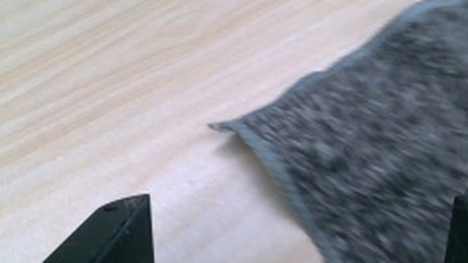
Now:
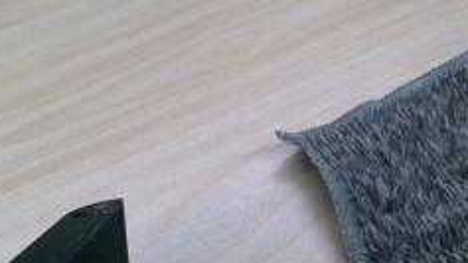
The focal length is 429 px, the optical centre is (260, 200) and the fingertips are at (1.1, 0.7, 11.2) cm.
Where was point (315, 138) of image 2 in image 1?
[253, 120]
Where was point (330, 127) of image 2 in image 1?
[270, 105]
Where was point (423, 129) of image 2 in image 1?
[366, 92]
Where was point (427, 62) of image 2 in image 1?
[373, 29]
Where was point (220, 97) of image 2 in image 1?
[165, 80]
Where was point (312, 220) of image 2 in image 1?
[257, 199]
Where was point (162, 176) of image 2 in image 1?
[108, 165]
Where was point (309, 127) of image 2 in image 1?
[249, 109]
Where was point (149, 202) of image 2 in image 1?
[95, 192]
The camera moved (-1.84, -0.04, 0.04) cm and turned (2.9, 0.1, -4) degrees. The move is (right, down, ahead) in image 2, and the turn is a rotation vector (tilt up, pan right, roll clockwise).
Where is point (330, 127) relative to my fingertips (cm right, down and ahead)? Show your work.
Match in image 1: (270, 105)
Lens distortion: small
Without the rotation = (270, 105) rotated by (-2.9, -0.1, 4) degrees = (275, 128)
Parallax in x = 275 - 330 = -55 px
Pixels from centre = 275 - 260 = 15 px
Depth = (focal length * move right - pixels from centre * move ahead) / parallax = (429 * (-1.84) - 15 * 0.04) / (-55) = (-789.36 - 0.6) / (-55) = -789.96 / (-55) = 14.4 cm
Right of the camera = (x - centre x) * depth / focal length = (330 - 260) * 14.4 / 429 = 2.3 cm
Down from the camera = (y - centre y) * depth / focal length = (127 - 200) * 14.4 / 429 = -2.5 cm
Offset = (right, down, depth) - fingertips = (2.3, -2.5, 14.4) - (1.1, 0.7, 11.2) = (1.2, -3.2, 3.2) cm
Between the fingers? no
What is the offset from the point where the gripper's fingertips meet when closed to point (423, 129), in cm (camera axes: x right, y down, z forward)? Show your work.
Match in image 1: (366, 92)
Lens distortion: small
Without the rotation = (366, 92) rotated by (-2.9, -0.1, 4) degrees = (370, 122)
Parallax in x = 370 - 423 = -53 px
Pixels from centre = 370 - 260 = 110 px
Depth = (focal length * move right - pixels from centre * move ahead) / parallax = (429 * (-1.84) - 110 * 0.04) / (-53) = (-789.36 - 4.4) / (-53) = -793.76 / (-53) = 15.0 cm
Right of the camera = (x - centre x) * depth / focal length = (423 - 260) * 15.0 / 429 = 5.7 cm
Down from the camera = (y - centre y) * depth / focal length = (129 - 200) * 15.0 / 429 = -2.5 cm
Offset = (right, down, depth) - fingertips = (5.7, -2.5, 15.0) - (1.1, 0.7, 11.2) = (4.6, -3.2, 3.8) cm
Between the fingers? no
